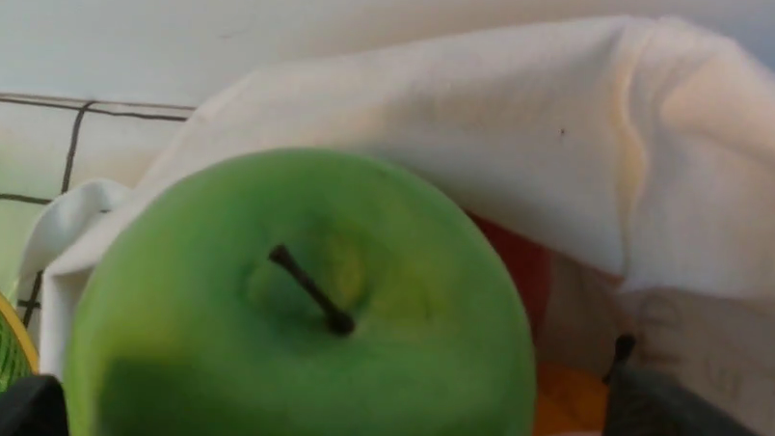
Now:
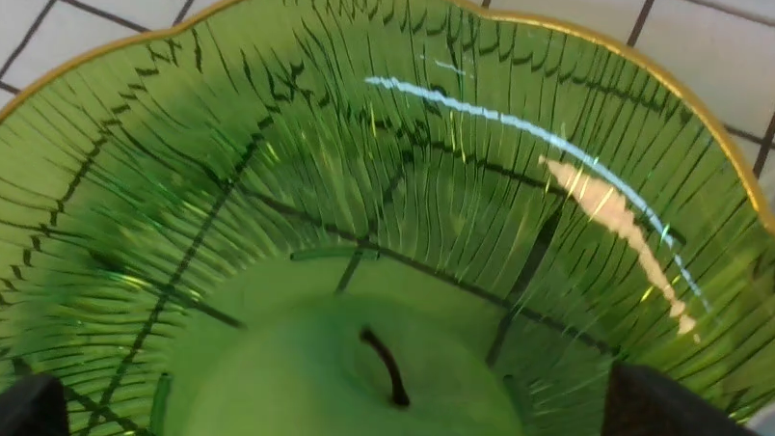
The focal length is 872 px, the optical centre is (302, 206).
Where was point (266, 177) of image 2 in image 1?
out of view
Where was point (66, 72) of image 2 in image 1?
out of view
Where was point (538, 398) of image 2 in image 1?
out of view
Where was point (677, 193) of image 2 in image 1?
out of view
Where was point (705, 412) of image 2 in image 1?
on the gripper
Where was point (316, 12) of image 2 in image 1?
out of view
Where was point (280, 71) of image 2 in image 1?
out of view
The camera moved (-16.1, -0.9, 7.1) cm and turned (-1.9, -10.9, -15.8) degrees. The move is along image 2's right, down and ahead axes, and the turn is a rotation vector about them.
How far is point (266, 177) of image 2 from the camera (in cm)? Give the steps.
Match in image 1: out of view, so can't triangulate
Depth ≈ 27.8 cm
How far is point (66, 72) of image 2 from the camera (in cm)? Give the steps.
Match in image 1: out of view, so can't triangulate
Depth ≈ 25.9 cm
